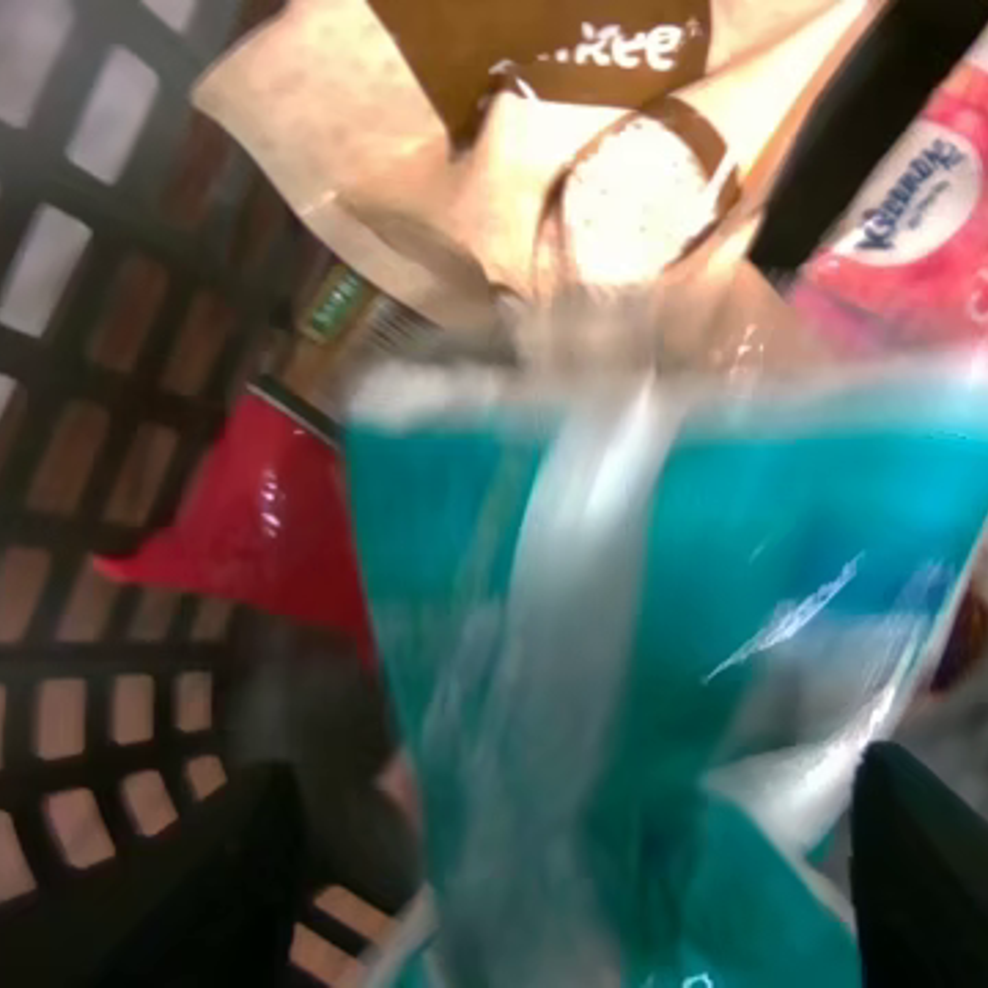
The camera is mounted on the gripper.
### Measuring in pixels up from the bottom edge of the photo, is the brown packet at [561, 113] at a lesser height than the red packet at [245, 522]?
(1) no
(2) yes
1

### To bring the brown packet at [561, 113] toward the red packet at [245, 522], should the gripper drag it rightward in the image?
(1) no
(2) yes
1

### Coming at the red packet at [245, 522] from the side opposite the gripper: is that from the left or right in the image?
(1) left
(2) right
1

